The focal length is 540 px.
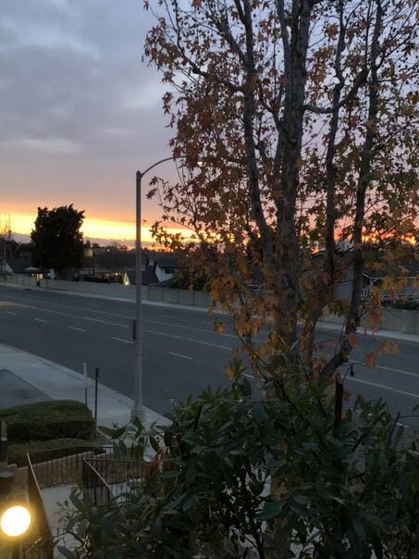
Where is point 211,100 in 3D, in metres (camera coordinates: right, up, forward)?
(0.02, 1.76, 5.39)

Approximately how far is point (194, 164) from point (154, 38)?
173cm

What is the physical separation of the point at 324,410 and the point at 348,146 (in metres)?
2.84

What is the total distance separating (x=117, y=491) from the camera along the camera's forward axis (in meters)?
9.48

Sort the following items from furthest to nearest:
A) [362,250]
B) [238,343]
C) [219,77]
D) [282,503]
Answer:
[238,343], [219,77], [362,250], [282,503]

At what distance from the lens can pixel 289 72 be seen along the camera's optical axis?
532 cm

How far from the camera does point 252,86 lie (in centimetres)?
530

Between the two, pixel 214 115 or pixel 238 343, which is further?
pixel 238 343

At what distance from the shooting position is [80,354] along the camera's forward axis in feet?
82.4

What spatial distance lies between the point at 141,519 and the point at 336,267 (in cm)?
285

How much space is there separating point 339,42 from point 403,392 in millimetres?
15233

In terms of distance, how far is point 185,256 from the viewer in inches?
215

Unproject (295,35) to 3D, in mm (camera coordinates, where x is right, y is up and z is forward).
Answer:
(797, 2261, 5106)

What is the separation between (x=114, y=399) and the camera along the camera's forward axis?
684 inches

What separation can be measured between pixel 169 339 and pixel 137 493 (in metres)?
26.8

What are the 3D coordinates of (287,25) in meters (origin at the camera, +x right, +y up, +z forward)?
(0.76, 2.48, 5.38)

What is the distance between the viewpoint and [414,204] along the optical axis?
4609 millimetres

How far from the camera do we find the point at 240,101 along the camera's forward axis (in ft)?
18.6

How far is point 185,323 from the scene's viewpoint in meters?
37.0

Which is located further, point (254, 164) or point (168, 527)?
point (254, 164)

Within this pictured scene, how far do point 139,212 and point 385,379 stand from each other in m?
11.3

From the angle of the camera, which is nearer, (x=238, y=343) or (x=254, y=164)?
(x=254, y=164)

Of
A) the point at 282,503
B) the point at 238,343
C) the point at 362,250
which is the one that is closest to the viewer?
the point at 282,503
